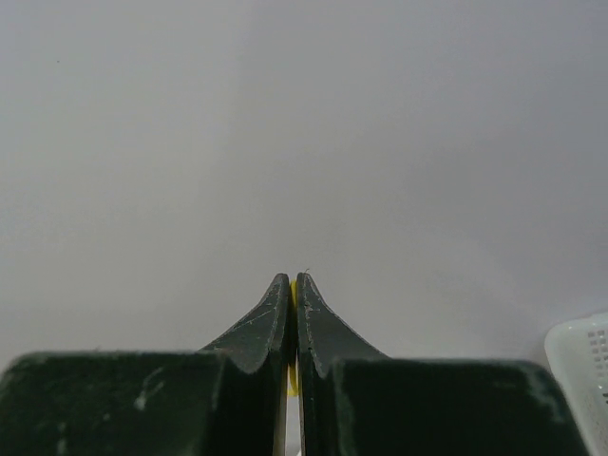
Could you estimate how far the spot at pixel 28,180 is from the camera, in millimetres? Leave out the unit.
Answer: 304
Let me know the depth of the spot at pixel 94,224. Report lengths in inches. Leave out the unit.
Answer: 13.1
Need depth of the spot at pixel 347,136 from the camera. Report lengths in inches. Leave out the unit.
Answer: 12.3
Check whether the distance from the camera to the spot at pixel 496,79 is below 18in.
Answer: yes
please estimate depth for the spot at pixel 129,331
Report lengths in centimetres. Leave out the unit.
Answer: 40.8
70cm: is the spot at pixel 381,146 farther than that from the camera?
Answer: no
